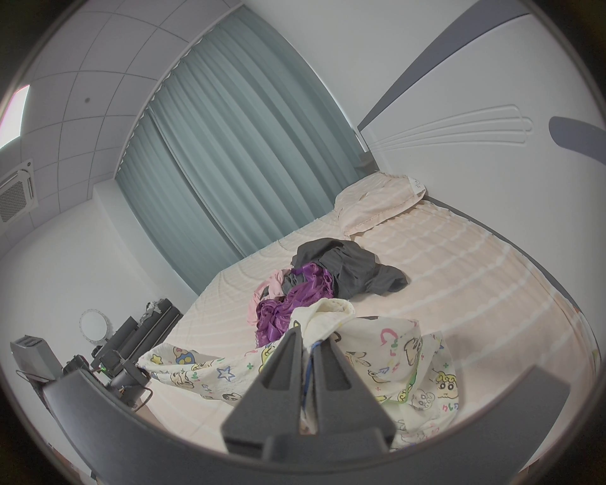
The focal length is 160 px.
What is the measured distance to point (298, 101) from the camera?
3.968 feet

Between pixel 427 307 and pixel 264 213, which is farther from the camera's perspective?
pixel 264 213

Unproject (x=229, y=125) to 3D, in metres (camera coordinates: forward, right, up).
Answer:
(1.330, -0.724, 1.164)

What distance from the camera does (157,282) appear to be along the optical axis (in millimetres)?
2114

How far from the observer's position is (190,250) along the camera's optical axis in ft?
6.965

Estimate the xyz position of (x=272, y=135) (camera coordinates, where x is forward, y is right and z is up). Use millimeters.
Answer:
(1340, -277, 998)

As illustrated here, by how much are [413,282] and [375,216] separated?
386mm

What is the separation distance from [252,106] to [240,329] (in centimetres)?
176.9

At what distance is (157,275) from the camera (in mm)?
2136

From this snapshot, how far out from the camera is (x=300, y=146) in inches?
54.88

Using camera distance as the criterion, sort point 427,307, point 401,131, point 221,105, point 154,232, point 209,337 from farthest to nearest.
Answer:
point 154,232 → point 221,105 → point 209,337 → point 401,131 → point 427,307

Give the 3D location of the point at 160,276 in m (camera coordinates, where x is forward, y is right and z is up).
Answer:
(2.189, -2.399, -0.568)

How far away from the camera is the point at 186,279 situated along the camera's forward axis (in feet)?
8.090

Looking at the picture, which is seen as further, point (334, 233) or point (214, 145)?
point (214, 145)

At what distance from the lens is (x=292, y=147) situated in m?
1.374

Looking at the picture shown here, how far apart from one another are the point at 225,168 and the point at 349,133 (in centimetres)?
128.4

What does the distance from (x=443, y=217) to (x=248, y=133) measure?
65.44 inches

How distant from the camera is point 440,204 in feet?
1.587

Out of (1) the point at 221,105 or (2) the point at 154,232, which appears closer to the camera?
(1) the point at 221,105

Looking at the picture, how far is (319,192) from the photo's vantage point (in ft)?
5.013

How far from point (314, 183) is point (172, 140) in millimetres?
1815

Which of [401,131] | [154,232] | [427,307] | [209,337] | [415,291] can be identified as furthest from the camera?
[154,232]

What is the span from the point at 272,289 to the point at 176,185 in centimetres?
207.7
